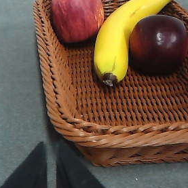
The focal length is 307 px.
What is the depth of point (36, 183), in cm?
9.0
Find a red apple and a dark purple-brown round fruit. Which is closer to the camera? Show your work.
Red apple: pixel (78, 13), depth ≈ 38.1 cm
Dark purple-brown round fruit: pixel (159, 43), depth ≈ 33.3 cm
Depths: 33.3 < 38.1
Closer: dark purple-brown round fruit
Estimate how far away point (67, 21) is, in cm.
38.7
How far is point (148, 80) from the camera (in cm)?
35.5
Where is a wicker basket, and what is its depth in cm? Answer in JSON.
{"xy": [148, 117], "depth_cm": 30.4}
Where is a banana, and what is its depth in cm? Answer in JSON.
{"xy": [121, 32], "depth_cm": 36.9}
